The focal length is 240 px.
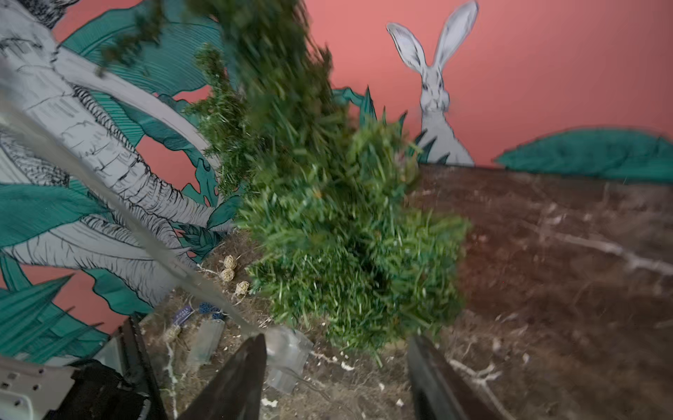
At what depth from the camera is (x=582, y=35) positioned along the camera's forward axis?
0.34m

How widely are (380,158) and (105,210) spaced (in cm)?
72.9

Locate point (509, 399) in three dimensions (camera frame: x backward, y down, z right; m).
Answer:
(-0.270, 0.197, 0.203)

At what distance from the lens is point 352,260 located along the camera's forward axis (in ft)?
0.64

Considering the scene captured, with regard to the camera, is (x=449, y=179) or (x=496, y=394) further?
(x=449, y=179)

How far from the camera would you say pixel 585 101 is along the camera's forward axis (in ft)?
1.25

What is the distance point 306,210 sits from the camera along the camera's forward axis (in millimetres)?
167

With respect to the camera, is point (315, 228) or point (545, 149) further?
point (545, 149)

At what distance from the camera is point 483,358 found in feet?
0.99

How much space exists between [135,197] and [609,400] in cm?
90.9

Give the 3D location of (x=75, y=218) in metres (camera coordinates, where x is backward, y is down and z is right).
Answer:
(-0.541, 0.005, -0.594)

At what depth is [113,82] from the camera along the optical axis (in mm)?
540

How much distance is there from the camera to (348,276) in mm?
195

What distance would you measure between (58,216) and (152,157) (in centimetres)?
22.0

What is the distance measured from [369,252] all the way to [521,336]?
27.0 centimetres

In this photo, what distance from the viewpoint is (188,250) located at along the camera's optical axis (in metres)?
0.74

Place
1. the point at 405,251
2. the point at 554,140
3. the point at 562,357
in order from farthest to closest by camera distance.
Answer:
the point at 554,140, the point at 562,357, the point at 405,251
